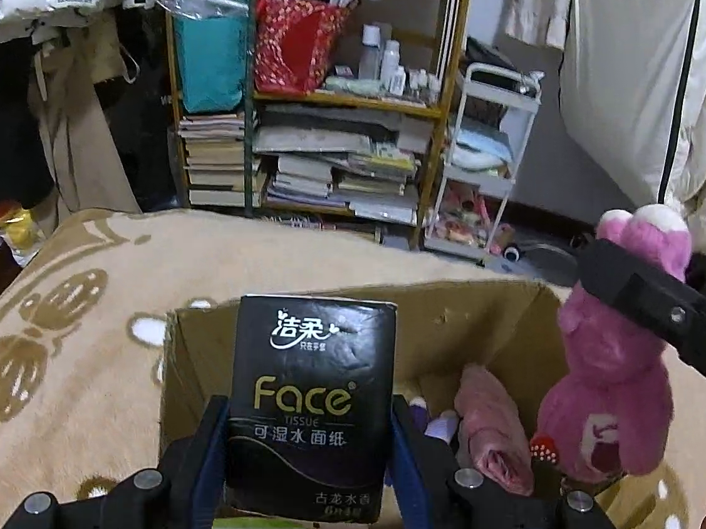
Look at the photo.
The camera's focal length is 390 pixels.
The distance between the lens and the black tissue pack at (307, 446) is 10 cm.
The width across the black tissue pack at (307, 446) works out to 4 cm.
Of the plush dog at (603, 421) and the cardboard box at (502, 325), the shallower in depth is the plush dog.
